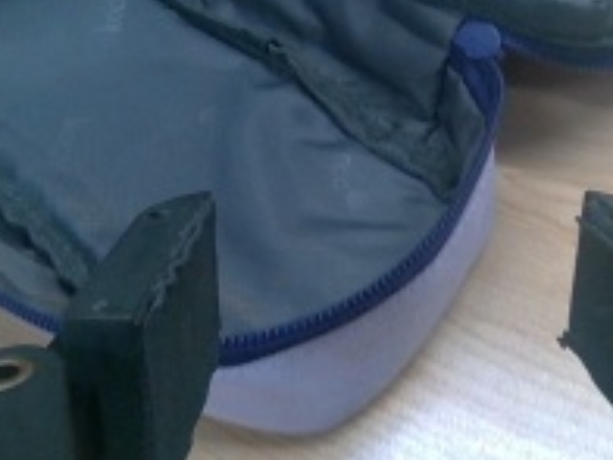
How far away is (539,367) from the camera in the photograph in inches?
6.53

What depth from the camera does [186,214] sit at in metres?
0.09

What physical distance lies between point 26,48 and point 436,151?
14.8cm

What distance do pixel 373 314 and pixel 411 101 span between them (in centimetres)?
8.5

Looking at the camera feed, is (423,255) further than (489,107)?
No

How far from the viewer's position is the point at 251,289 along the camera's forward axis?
18.1cm

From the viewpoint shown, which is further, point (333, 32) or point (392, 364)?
point (333, 32)

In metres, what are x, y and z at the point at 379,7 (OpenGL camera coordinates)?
(0.022, 0.066, -0.198)

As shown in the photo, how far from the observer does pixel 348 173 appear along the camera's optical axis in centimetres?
19.7

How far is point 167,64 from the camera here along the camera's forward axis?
0.23 meters

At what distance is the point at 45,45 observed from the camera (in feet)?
0.79

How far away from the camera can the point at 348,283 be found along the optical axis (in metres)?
0.18

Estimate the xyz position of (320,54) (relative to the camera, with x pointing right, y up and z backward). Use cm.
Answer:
(0.5, 5.7, -21.9)

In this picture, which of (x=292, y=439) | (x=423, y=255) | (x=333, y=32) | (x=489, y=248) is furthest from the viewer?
(x=333, y=32)

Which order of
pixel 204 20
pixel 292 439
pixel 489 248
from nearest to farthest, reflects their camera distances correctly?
pixel 292 439 < pixel 489 248 < pixel 204 20

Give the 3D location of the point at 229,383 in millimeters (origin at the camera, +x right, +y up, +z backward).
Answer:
(-15, -31, -140)

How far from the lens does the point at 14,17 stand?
0.25m

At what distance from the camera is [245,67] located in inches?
8.90

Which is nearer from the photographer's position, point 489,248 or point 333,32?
point 489,248

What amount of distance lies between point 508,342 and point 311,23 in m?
0.12

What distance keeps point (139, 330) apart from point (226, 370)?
0.07m

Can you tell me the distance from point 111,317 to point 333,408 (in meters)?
0.09
